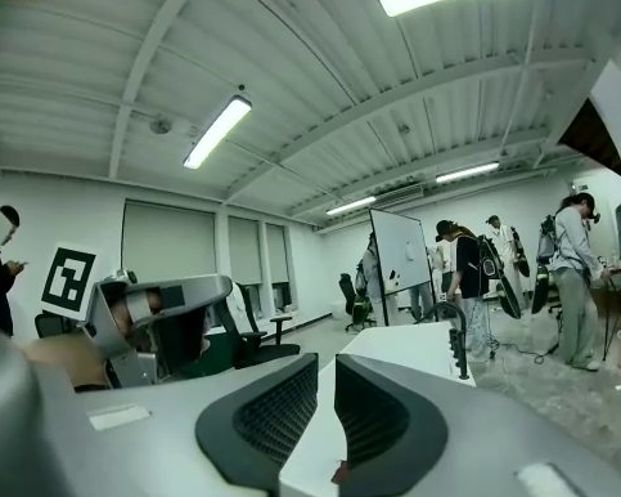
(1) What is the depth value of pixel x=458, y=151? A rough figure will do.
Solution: 251 centimetres
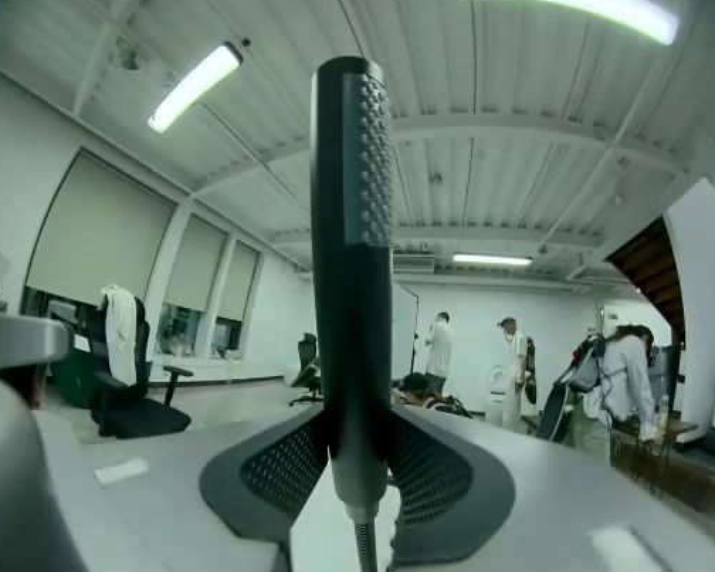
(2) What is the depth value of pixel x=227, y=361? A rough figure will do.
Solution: 327 centimetres
